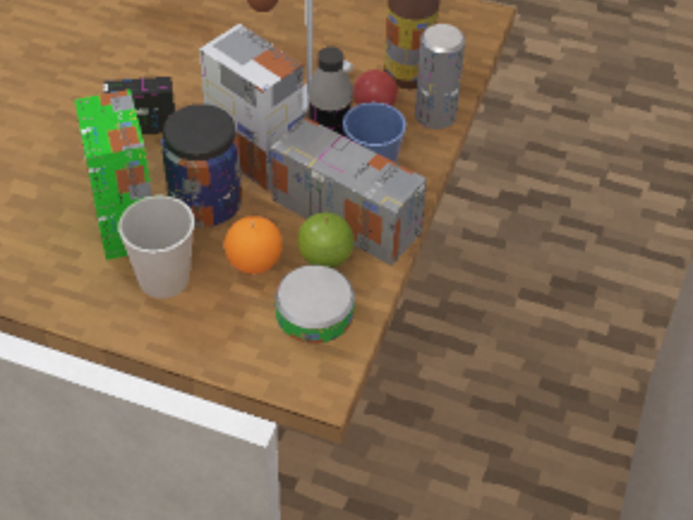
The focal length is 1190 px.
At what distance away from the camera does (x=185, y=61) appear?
5.117 ft

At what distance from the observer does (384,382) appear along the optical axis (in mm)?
2155

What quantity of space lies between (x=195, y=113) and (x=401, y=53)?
1.018 feet

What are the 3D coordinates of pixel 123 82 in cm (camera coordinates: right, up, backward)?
(-27.1, 21.5, -142.8)

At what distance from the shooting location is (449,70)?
4.612ft

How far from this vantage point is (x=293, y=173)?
1.341 meters

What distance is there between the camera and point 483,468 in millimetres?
2051

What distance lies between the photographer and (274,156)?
1.342 metres

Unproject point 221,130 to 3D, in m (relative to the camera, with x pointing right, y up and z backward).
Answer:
(-0.137, 0.142, -1.301)

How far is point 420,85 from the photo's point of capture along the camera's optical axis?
144.0 cm

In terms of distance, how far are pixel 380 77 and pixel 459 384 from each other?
2.754 ft

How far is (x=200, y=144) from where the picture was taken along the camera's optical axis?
50.63 inches

